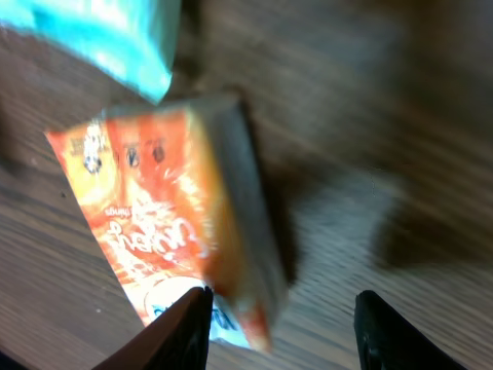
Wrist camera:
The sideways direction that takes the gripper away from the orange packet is right.
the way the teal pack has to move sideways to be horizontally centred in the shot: right.
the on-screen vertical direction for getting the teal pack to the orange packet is down
